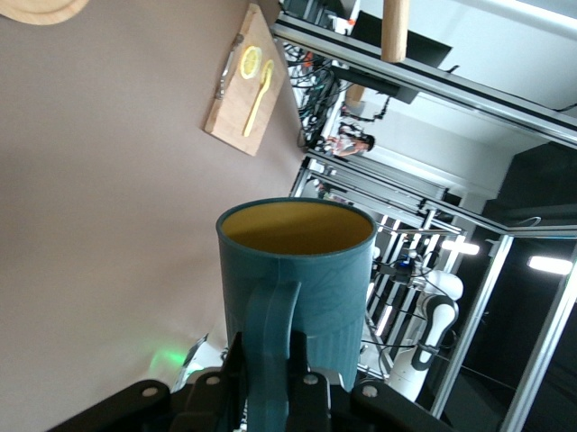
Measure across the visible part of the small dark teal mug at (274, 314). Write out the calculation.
True span ~ 6.6 cm
Opposite edges: (225, 319), (364, 305)
Span in pixels = sqrt((364 - 225)**2 + (319 - 305)**2) = 140 px
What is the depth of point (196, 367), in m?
1.197
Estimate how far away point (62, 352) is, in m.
0.481
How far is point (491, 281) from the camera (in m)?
1.761
